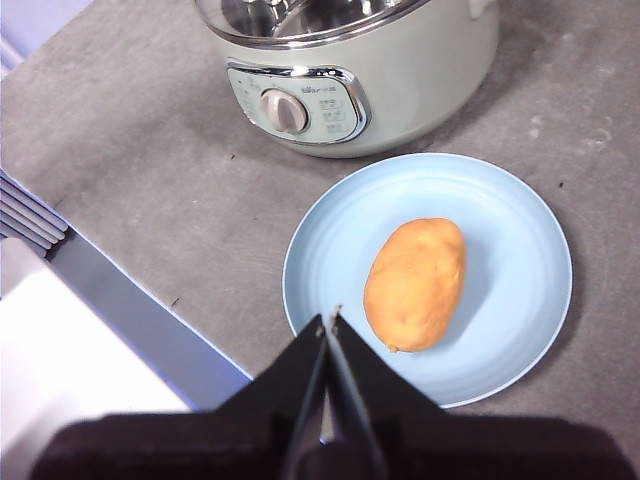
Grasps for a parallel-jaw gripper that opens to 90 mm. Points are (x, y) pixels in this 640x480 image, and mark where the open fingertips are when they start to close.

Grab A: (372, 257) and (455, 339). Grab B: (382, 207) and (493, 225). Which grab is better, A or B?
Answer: A

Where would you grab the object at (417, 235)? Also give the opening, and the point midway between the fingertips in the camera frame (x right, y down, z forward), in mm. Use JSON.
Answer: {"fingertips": [[359, 277], [478, 301]], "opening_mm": 82, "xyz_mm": [60, 34, 308]}

